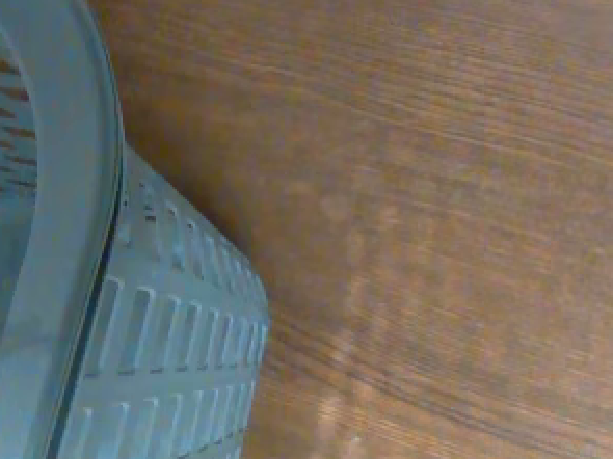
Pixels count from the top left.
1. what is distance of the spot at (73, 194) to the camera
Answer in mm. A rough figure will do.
159 millimeters
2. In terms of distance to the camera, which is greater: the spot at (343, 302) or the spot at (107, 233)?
the spot at (343, 302)
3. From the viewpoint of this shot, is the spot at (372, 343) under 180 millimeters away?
no
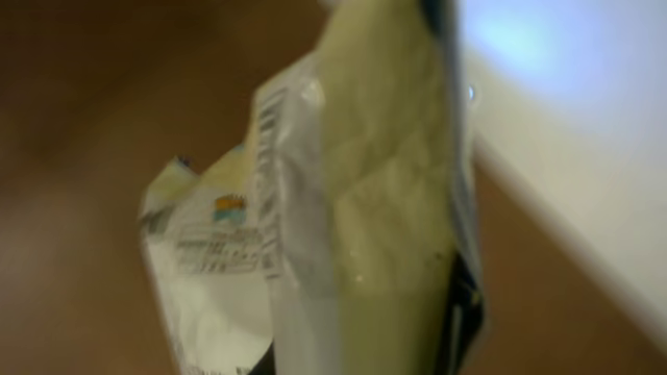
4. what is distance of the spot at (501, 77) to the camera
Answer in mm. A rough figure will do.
374 millimeters
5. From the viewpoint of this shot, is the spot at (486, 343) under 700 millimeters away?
yes
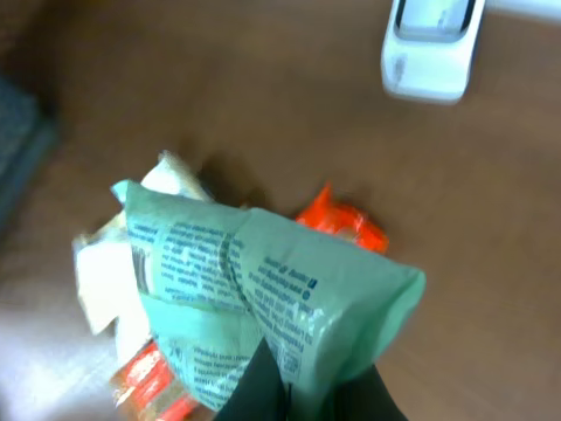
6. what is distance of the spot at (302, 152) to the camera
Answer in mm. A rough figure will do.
457 millimeters
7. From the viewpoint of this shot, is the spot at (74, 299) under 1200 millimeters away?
yes
